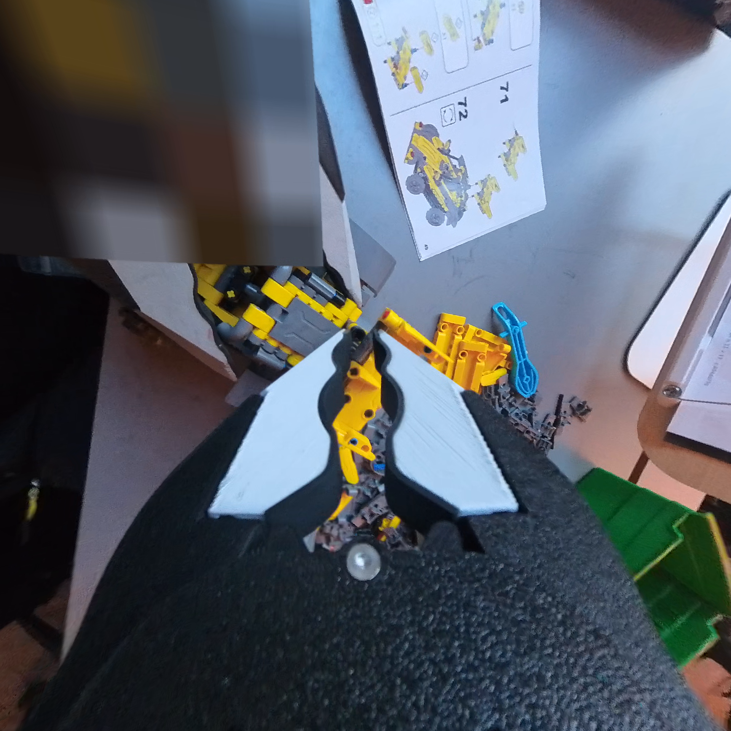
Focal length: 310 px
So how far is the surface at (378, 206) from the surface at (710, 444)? Approx. 0.341 m.
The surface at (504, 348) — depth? Approx. 0.267 m.
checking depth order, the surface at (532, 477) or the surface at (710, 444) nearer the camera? The surface at (532, 477).
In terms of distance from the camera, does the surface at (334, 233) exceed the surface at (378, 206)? No.
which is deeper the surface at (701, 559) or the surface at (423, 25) The surface at (701, 559).
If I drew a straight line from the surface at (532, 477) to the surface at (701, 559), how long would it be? Approx. 0.454 m.
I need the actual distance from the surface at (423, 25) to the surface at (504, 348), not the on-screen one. Approx. 0.232 m.
